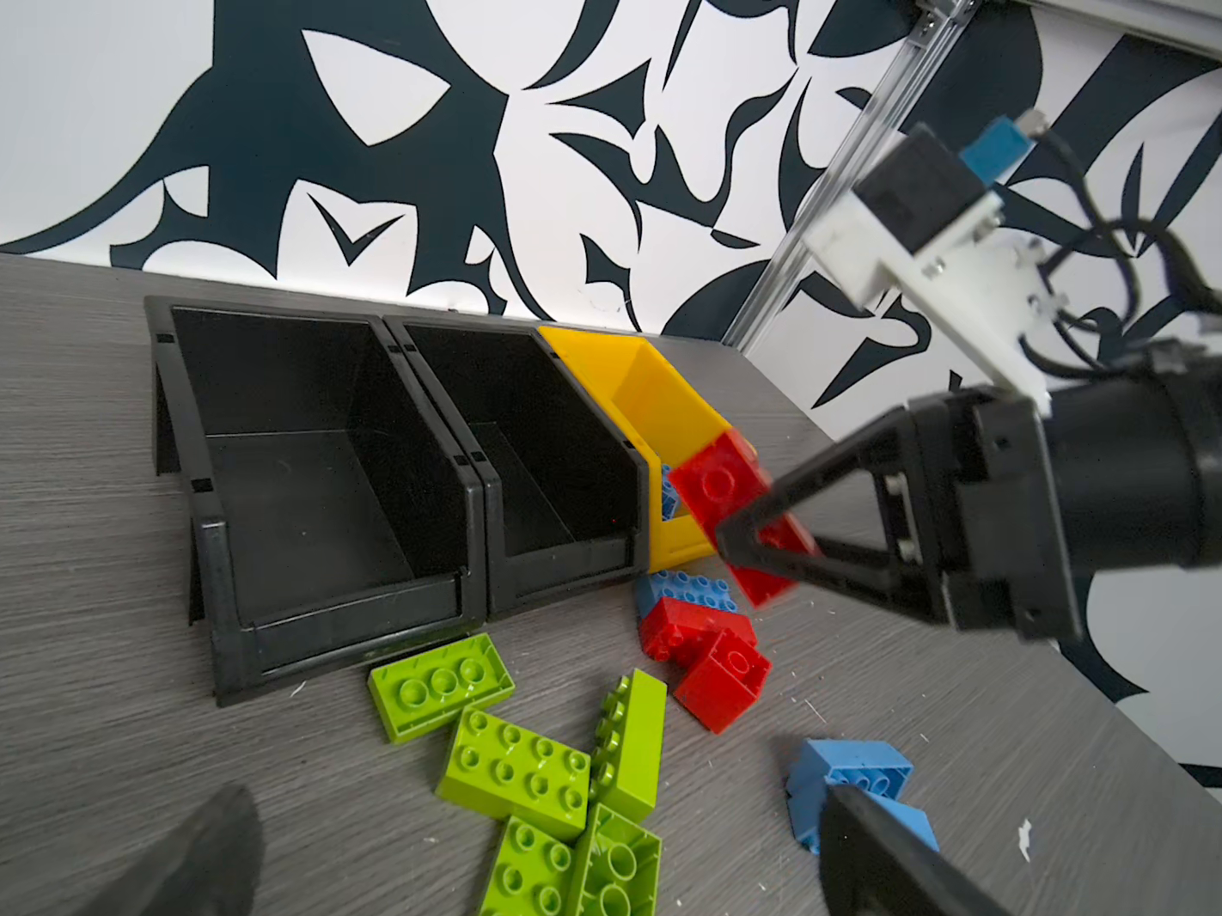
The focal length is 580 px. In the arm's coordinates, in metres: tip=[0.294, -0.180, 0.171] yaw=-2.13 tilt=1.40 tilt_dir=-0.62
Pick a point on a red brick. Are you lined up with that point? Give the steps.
Red brick: pixel (714, 482)
Spot straight below the gripper: below the picture
Offset right in the picture ≈ 0.090 m
Offset up in the picture ≈ 0.148 m
Picture right, in the arm's axes = (cos(yaw), sin(yaw)) = (cos(-2.13), sin(-2.13)) = (-0.531, -0.848)
Picture up, in the arm's axes = (-sin(yaw), cos(yaw)) = (0.848, -0.531)
Move = offset right × picture right + offset up × picture up = 0.090 × (-0.531, -0.848) + 0.148 × (0.848, -0.531) = (0.078, -0.155) m
Target = tip + move = (0.294, -0.180) + (0.078, -0.155) = (0.372, -0.335) m
Length of the move = √(0.078² + (-0.155)²) = 0.174 m
Lined up (within 0.02 m)? 0.174 ≥ 0.02, so no
